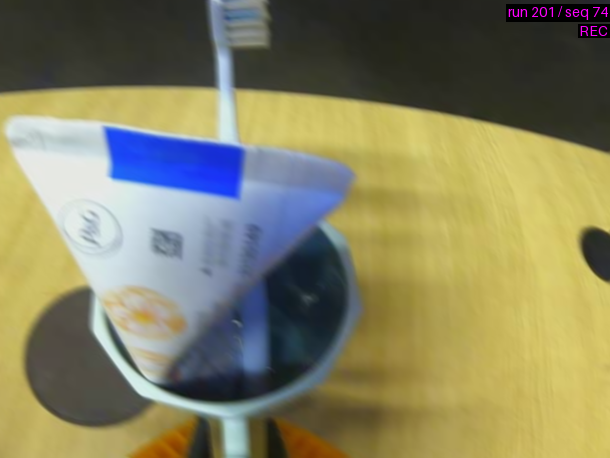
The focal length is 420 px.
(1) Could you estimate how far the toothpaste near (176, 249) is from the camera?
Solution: 7.5cm
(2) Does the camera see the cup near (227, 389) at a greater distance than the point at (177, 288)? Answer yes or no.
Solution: yes
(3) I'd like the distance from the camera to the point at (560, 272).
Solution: 29.5cm
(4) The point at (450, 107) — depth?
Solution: 36.4cm
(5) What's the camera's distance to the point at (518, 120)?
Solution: 36.1cm
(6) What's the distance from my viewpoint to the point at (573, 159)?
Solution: 37.4cm
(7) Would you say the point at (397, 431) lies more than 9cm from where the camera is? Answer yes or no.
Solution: yes
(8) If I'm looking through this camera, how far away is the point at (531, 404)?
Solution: 23.3cm
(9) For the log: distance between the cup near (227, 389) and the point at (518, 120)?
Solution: 38.5cm
